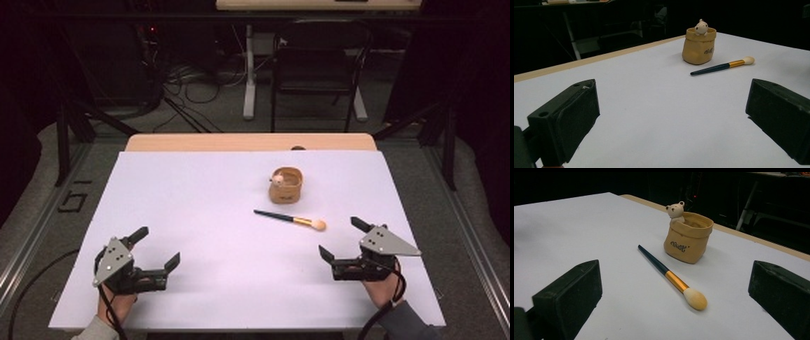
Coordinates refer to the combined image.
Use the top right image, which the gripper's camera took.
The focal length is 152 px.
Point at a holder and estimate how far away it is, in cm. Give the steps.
Pixel: (699, 46)
Edge pixels: (695, 65), (703, 21)
Apparent size = sqrt((703 - 695)^2 + (65 - 21)^2) = 45 px
True size ≈ 10.2 cm
Distance from the camera = focal length * true size / apparent size = 152 * 10.2 / 45 = 34.5 cm
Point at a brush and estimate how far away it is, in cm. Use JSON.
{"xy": [723, 66], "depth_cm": 35.8}
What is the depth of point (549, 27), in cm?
151.7
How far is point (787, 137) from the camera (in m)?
0.069
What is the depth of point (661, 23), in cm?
190.1
